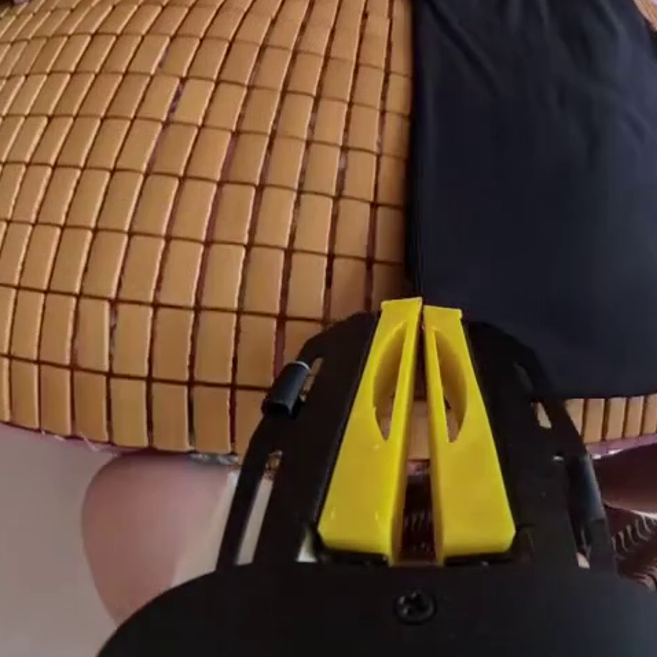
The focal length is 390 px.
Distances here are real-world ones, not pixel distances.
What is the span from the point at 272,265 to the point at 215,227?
0.041 metres

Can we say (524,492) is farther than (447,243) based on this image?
No

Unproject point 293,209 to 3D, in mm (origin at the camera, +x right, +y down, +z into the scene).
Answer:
(-22, -69, 223)

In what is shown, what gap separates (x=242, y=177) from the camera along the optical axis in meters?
0.222

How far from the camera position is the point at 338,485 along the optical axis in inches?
2.83

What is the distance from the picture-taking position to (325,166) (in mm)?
230

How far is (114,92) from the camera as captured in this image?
22.3cm

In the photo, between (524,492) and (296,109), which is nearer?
(524,492)

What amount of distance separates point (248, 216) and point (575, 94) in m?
0.334

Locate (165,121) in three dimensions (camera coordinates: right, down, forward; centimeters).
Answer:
(-11.2, -12.8, 22.3)

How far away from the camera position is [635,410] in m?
0.238

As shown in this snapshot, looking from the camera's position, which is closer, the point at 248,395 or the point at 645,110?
the point at 248,395

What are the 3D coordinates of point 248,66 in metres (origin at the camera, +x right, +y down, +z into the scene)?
(-0.067, -0.179, 0.236)

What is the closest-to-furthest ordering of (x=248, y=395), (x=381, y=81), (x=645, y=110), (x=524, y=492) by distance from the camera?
(x=524, y=492), (x=248, y=395), (x=381, y=81), (x=645, y=110)

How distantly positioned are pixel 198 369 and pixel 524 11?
46.0cm

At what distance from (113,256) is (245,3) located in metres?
0.226

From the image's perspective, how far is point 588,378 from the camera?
230mm

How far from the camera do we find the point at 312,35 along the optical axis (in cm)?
24.8

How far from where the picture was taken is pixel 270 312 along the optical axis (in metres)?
0.211

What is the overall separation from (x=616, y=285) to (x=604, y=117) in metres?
0.191

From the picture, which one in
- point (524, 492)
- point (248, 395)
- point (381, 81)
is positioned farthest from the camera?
point (381, 81)

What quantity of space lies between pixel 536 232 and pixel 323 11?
0.252 m

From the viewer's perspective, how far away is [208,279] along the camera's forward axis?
0.689ft
